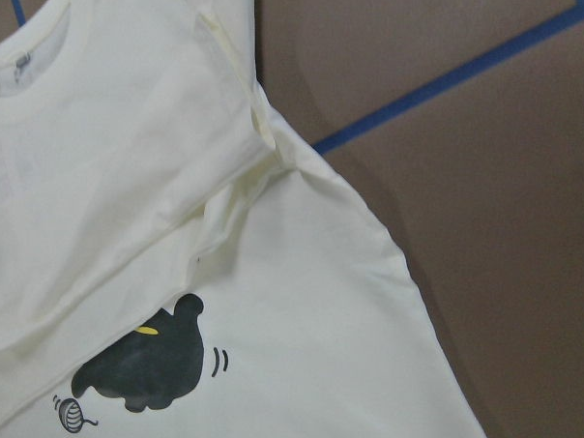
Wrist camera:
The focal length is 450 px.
Point x=502, y=375 appears at a camera distance of 261 millimeters.
The front-to-back separation from point x=471, y=79 back to point x=106, y=327 is 105 millimeters.
Of point x=432, y=317 and point x=252, y=336, the shallower in depth is point x=432, y=317.
Relative to the camera, point x=315, y=342 sits at a depth of 304 millimeters.
Point x=432, y=317 and point x=106, y=327 sit about 264 millimeters from each other.
Point x=360, y=45 lies at roughly 298 millimeters from the camera.
